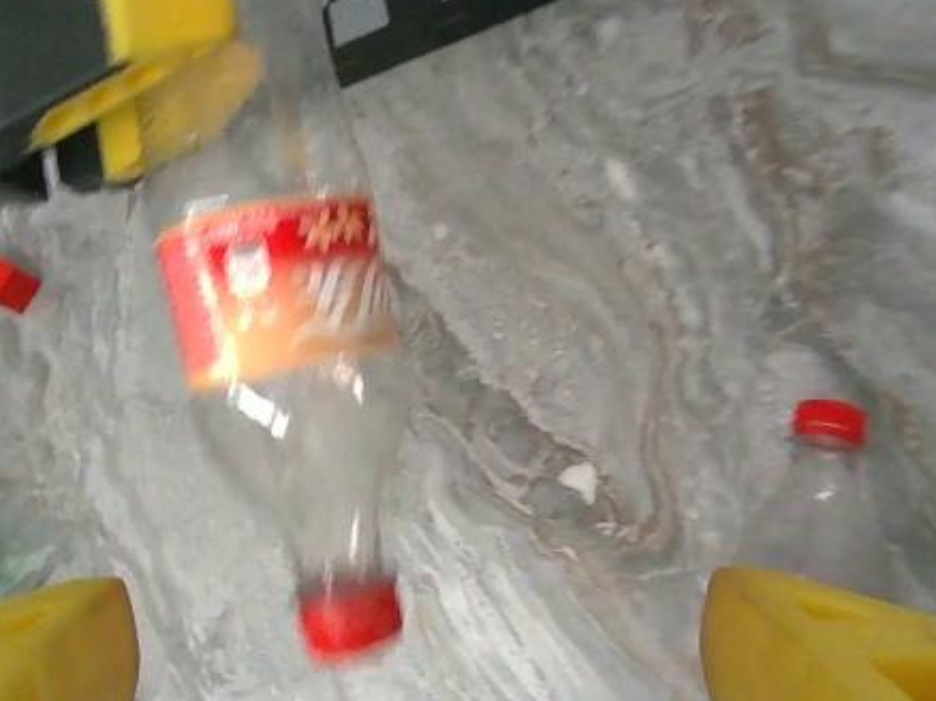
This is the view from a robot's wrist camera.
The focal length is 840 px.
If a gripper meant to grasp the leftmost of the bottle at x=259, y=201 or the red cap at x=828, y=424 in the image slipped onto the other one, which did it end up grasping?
the red cap

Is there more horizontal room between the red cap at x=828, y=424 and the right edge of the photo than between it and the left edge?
no

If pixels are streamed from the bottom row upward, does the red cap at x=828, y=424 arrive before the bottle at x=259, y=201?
yes

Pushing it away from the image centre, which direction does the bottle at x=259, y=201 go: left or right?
left

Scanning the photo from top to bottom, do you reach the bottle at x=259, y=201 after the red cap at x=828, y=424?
no

